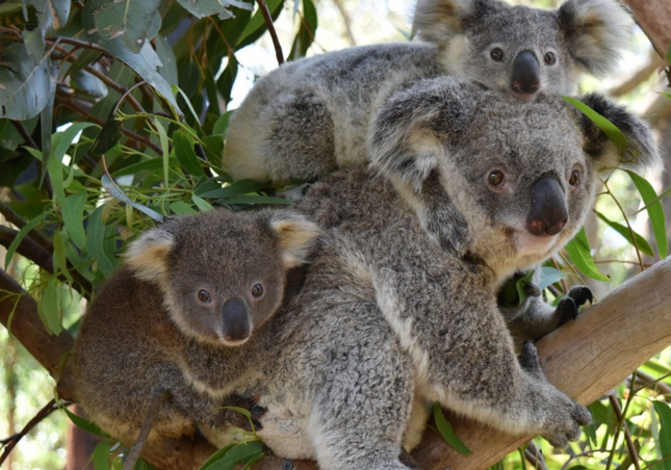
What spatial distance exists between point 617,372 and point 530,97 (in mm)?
947

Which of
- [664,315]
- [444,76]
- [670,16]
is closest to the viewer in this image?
[670,16]

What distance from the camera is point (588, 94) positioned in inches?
108

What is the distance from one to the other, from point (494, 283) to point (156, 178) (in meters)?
1.36

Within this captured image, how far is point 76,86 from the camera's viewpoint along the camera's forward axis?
425cm

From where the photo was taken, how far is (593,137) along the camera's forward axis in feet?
8.83

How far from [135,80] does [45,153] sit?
33.0 inches

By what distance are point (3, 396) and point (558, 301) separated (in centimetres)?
1512

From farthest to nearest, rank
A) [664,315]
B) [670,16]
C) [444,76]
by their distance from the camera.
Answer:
[444,76] > [664,315] > [670,16]

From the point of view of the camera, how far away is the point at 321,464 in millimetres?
2488

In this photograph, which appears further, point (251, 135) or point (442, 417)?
point (251, 135)

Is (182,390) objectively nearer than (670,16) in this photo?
No

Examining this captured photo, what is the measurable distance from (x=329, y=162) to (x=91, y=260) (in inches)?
35.7

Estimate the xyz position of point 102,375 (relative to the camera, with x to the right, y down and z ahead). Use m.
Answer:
(-0.72, 0.44, 2.54)

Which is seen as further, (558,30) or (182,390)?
(558,30)

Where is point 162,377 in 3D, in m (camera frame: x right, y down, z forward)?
(-0.53, 0.44, 2.53)

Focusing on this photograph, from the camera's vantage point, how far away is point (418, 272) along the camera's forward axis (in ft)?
8.36

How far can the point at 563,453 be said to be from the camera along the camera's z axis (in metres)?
3.79

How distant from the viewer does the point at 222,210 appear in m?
2.75

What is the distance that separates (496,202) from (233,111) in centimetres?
131

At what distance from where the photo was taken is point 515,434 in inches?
97.8

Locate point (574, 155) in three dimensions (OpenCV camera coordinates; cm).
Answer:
(75, -25, 254)

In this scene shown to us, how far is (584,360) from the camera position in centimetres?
252
